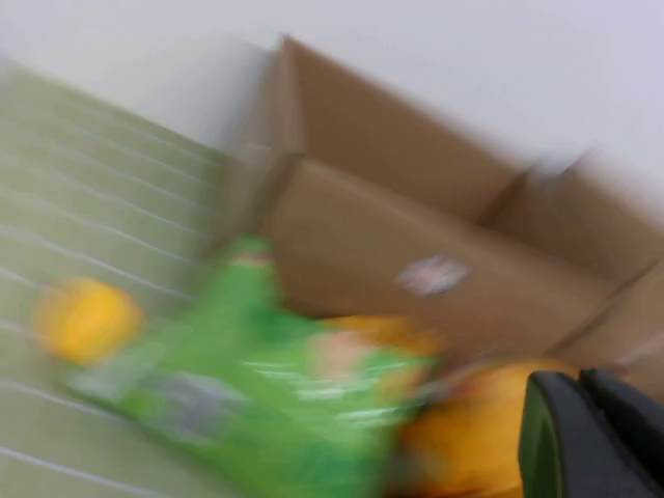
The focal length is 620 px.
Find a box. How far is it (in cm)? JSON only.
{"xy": [392, 217], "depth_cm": 43.7}
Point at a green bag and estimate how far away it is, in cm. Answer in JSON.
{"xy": [226, 383], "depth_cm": 36.1}
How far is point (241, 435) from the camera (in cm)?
36.3
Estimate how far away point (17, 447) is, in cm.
33.5
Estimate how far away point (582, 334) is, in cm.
56.3
